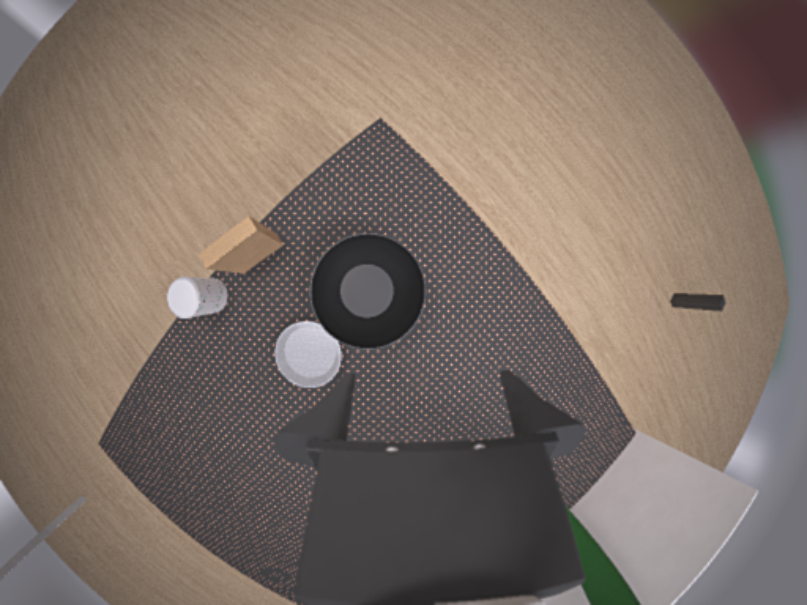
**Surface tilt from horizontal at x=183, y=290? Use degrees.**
1°

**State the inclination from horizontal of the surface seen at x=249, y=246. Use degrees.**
89°

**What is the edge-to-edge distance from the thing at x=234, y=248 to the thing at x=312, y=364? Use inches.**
5.2in

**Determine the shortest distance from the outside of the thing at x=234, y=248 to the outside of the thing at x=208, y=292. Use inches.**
1.8in

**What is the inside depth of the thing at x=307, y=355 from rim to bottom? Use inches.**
1.0in

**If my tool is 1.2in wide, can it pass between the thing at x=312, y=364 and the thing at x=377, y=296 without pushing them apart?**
no

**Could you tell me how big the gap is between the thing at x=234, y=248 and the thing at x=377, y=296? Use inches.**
3.4in

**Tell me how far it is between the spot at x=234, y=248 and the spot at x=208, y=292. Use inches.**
4.8in

